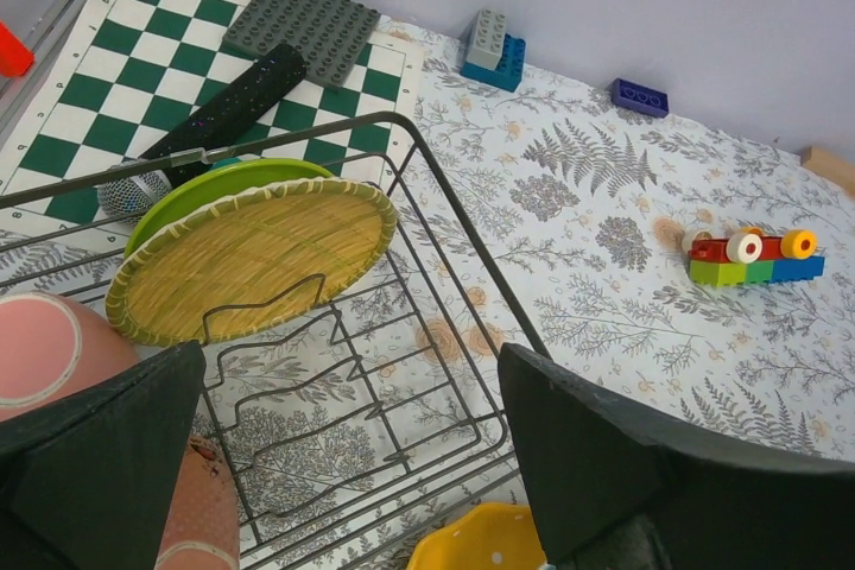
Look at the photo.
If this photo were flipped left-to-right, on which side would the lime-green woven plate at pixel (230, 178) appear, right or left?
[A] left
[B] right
[B] right

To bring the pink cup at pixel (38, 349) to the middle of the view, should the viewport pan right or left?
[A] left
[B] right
[A] left

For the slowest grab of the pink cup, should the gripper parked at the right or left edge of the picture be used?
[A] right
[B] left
[A] right

